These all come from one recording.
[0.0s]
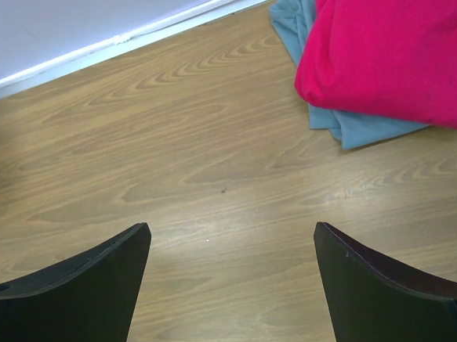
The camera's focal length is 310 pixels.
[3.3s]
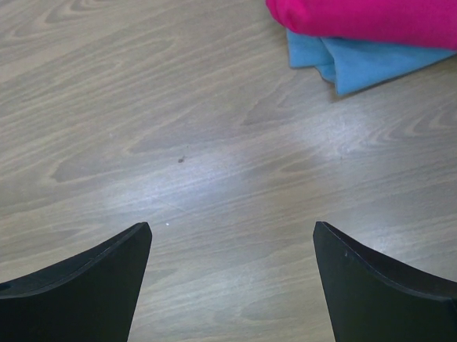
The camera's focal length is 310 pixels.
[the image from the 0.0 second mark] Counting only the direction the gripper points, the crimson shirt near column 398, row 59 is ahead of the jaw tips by 22.5 centimetres.
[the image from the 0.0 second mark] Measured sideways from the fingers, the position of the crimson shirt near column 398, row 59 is 16.9 centimetres to the right.
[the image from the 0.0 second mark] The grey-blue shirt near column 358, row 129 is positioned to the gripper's right.
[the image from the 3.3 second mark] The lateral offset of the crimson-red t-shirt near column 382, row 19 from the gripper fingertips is 10.8 centimetres to the right.
